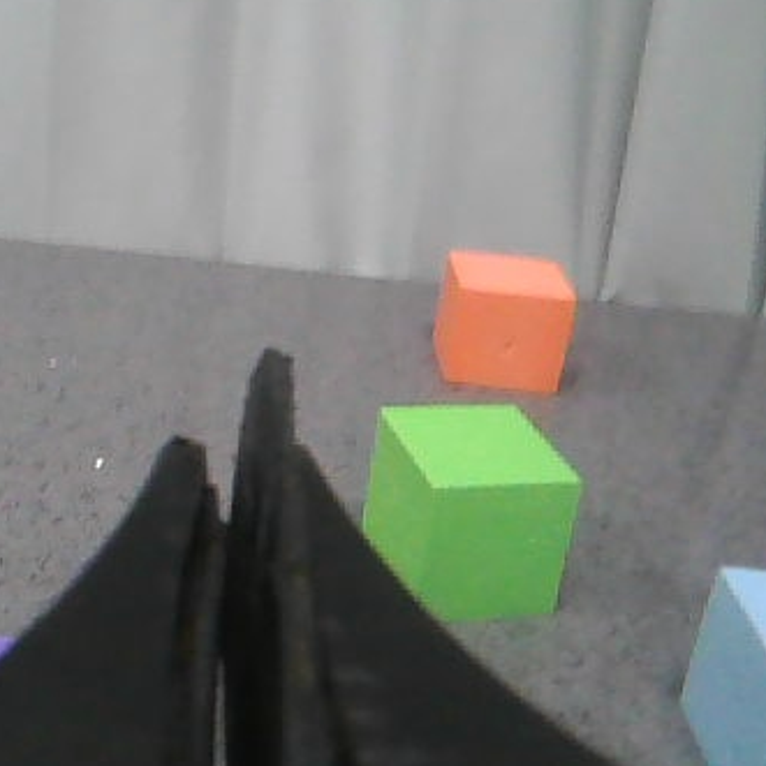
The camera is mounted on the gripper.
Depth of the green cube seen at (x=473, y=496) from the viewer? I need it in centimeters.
Its depth is about 41.7 cm.

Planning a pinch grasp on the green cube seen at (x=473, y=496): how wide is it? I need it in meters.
The green cube seen at (x=473, y=496): about 0.085 m.

